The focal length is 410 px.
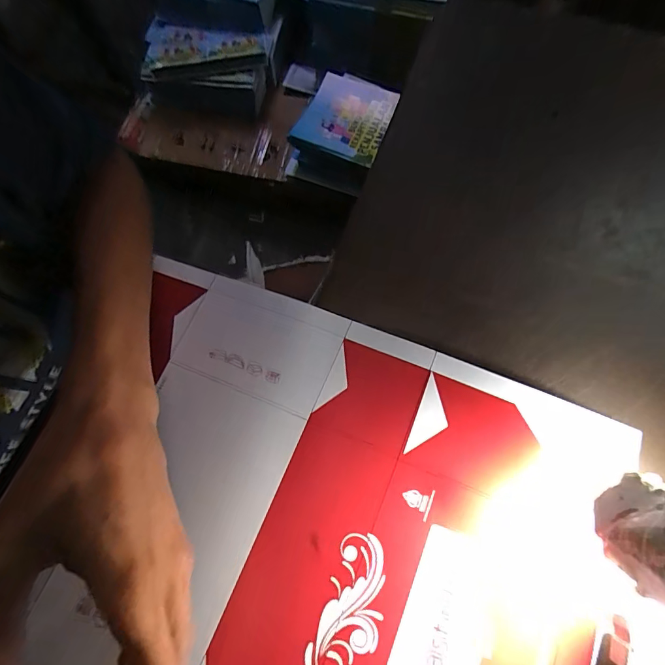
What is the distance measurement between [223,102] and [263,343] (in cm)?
107.9

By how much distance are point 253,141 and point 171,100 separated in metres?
0.267

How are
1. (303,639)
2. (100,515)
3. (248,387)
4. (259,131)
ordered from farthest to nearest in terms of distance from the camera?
(259,131)
(248,387)
(303,639)
(100,515)

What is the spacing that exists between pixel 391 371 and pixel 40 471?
206mm

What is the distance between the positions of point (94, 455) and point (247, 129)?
3.772ft

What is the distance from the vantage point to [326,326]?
30.7cm

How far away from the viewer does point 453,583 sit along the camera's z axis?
0.805 feet

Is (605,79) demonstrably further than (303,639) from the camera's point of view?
Yes

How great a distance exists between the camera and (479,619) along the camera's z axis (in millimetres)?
240

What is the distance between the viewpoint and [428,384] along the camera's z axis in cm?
28.7

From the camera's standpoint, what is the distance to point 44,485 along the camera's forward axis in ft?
0.588

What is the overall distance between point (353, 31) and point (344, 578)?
1152 millimetres

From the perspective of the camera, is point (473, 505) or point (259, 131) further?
point (259, 131)

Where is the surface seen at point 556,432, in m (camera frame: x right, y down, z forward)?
(0.150, 0.067, 0.275)

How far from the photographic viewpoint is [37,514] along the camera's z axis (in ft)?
0.570

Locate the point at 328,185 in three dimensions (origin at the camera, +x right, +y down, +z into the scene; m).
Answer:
(-0.011, -0.386, 1.082)

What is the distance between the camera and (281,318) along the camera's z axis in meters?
0.313

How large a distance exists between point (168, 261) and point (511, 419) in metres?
0.298

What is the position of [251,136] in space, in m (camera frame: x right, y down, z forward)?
(-0.228, -0.549, 1.150)

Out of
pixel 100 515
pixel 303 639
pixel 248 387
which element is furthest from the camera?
pixel 248 387

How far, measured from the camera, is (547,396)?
0.924 feet

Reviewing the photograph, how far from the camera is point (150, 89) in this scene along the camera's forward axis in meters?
1.160

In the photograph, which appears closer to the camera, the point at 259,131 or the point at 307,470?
the point at 307,470
